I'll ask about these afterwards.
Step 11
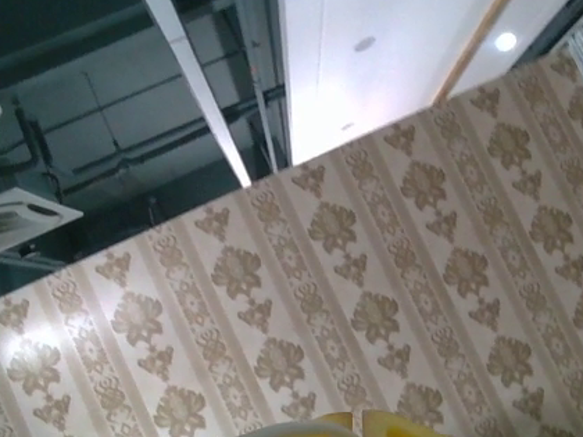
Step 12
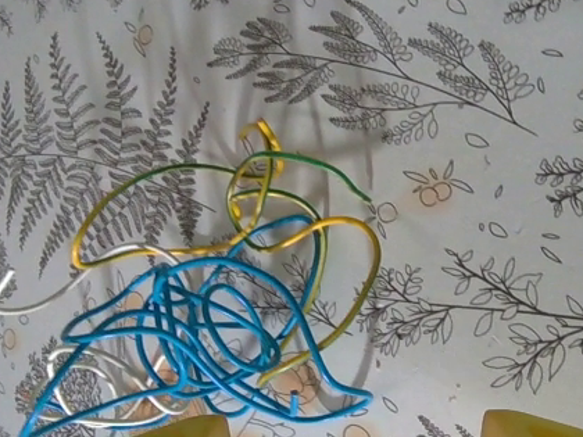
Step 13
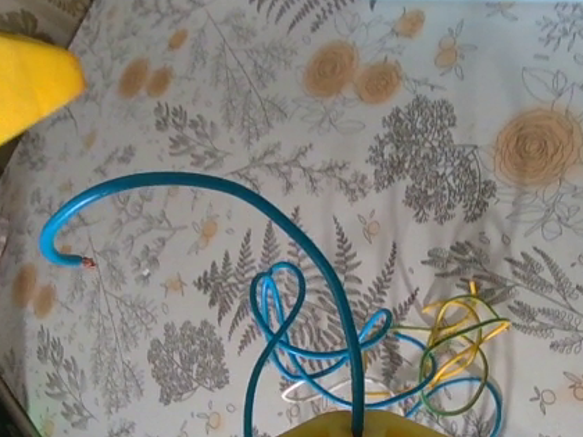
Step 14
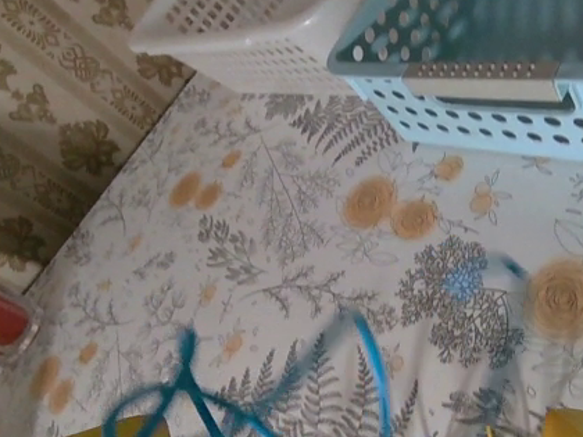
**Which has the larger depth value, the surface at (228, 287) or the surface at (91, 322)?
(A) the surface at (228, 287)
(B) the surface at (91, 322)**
(B)

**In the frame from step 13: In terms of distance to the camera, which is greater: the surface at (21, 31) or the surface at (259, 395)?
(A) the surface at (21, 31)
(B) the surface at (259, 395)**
(A)

